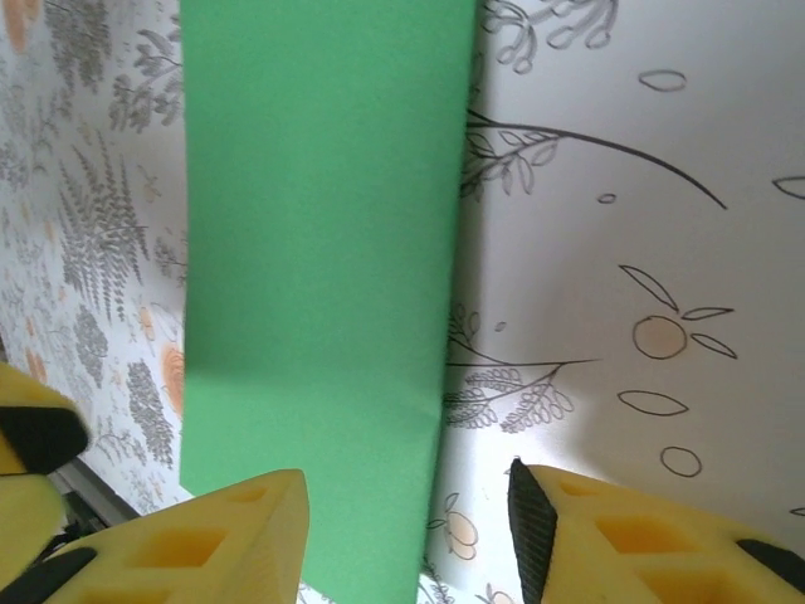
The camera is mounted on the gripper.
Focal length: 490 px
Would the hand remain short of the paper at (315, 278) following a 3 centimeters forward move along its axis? Yes
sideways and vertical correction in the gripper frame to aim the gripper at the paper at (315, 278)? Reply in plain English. In the gripper's own frame, pointing the fingers straight at the paper at (315, 278) calls for a shift of 2.5 centimeters to the left and 2.1 centimeters up.
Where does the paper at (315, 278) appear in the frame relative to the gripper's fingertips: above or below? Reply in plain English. The paper at (315, 278) appears above the gripper's fingertips in the frame.
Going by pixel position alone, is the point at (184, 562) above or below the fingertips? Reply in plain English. The point at (184, 562) appears below the fingertips in the picture.
